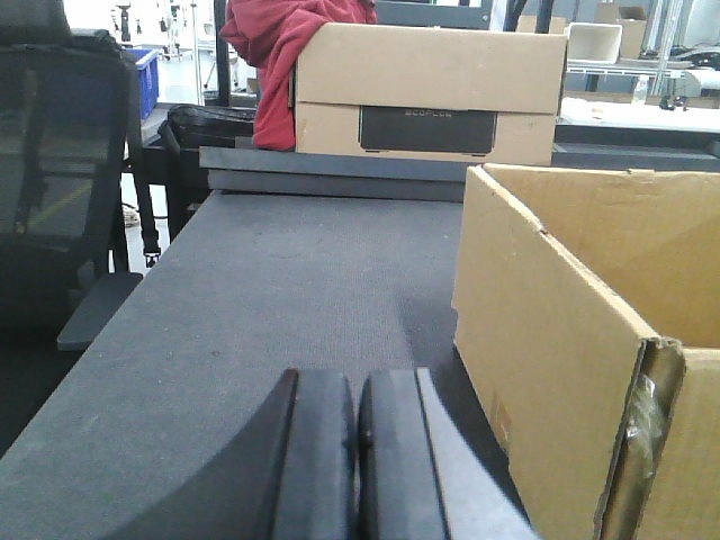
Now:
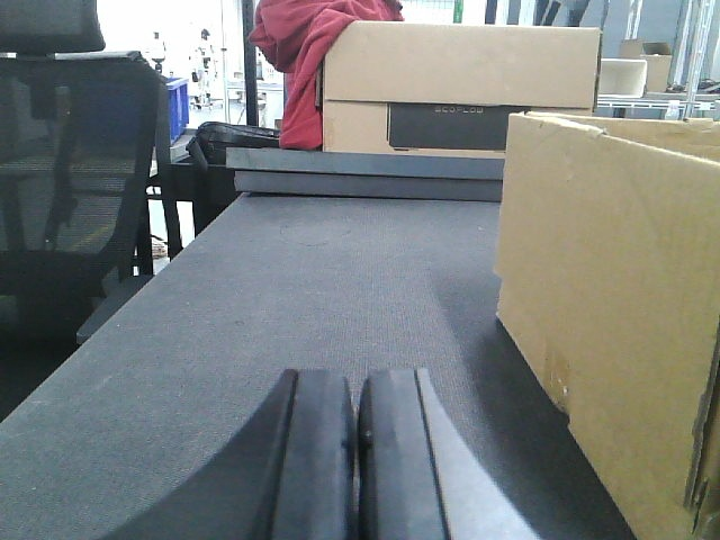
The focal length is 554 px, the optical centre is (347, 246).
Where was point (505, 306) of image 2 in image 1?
[461, 339]
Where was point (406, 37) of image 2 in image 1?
[379, 41]
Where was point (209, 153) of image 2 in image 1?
[181, 137]
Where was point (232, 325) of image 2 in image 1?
[209, 356]
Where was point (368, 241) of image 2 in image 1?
[338, 251]
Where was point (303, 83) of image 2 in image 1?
[276, 84]
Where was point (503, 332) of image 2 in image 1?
[459, 362]
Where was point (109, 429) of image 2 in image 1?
[99, 476]
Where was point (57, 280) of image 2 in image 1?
[32, 272]
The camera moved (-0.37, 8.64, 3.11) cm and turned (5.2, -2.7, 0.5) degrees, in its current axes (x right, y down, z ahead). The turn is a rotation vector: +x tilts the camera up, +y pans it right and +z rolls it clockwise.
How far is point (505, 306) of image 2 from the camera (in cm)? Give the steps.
Same point in image 1: (461, 339)
Lens distortion: small
With the camera's turn undone = (461, 339) rotated by (-5.2, 2.7, -0.5) degrees = (492, 392)
Shift in y = 392 - 306 = 86 px
Pixels from centre = 392 - 246 = 146 px
Depth = (focal length * move down - pixels from centre * move ahead) / shift = (554 * 8.64 - 146 * 3.11) / 86 = (4786.56 - 454.06) / 86 = 4332.5 / 86 = 50.4 cm
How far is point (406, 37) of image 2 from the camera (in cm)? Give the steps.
Same point in image 1: (379, 41)
Lens distortion: small
With the camera's turn undone = (379, 41) rotated by (-5.2, 2.7, -0.5) degrees = (402, 95)
Shift in y = 95 - 37 = 58 px
Pixels from centre = 95 - 246 = -151 px
Depth = (focal length * move down - pixels from centre * move ahead) / shift = (554 * 8.64 - (-151) * 3.11) / 58 = (4786.56 - (-469.61)) / 58 = 5256.17 / 58 = 90.6 cm
